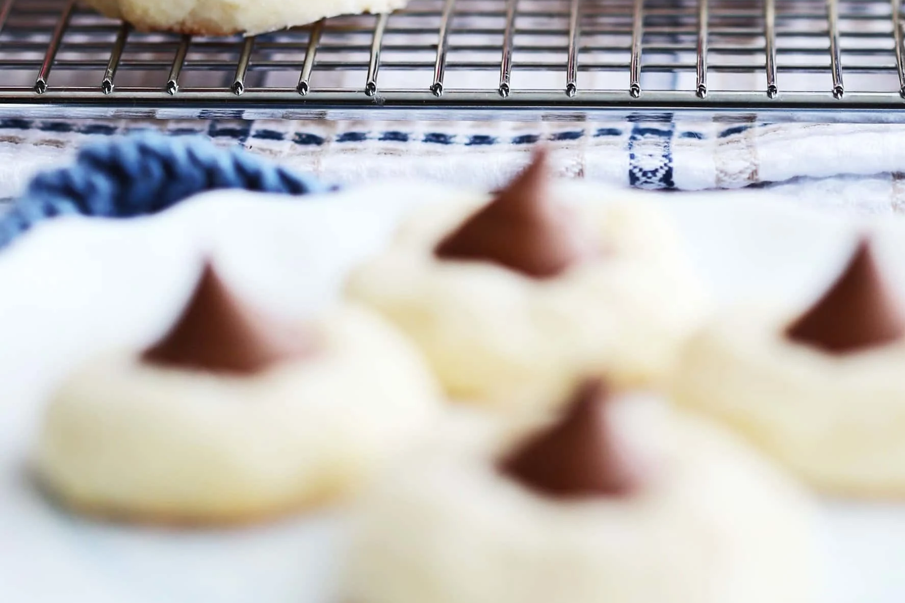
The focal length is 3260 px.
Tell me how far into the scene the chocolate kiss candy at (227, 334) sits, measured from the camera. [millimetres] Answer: 440
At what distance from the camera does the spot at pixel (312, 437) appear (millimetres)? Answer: 428
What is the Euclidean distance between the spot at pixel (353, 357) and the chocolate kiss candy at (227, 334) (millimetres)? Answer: 18
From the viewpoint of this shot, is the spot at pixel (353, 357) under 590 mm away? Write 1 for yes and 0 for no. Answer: 1
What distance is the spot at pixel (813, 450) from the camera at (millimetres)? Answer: 432
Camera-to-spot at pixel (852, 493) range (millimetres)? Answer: 431
